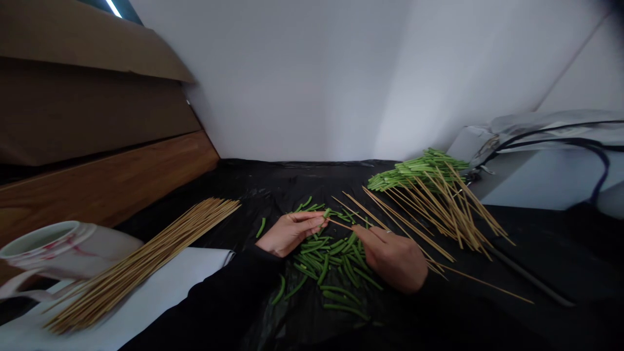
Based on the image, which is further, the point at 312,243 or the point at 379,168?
the point at 379,168

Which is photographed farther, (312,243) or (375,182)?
(375,182)

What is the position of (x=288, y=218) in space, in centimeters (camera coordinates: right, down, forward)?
(-5.5, 10.2, 28.7)

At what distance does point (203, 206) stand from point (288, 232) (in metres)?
0.309

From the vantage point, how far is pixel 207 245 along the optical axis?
31.6 centimetres

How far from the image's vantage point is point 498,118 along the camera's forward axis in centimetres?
40.8

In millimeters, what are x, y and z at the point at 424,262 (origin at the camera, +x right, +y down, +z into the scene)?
(149, 157, 212)

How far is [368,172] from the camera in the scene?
60.0 cm

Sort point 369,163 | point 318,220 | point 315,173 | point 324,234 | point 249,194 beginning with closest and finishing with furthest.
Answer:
1. point 318,220
2. point 324,234
3. point 249,194
4. point 315,173
5. point 369,163

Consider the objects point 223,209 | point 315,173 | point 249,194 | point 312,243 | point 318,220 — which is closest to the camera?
point 318,220

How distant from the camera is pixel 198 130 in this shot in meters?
0.547

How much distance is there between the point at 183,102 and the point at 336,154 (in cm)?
57.3

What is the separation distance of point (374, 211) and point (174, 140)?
2.128 ft

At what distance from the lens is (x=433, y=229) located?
340 mm

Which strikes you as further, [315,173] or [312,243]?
[315,173]

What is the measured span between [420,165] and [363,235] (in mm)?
322

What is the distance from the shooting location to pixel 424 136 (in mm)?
599

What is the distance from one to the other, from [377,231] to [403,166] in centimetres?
29.0

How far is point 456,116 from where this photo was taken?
0.526 m

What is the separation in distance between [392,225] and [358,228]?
14.7cm

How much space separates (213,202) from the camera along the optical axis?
432mm

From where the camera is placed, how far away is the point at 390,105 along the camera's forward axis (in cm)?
51.3

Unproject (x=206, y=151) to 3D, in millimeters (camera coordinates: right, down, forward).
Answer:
(-439, -136, 600)
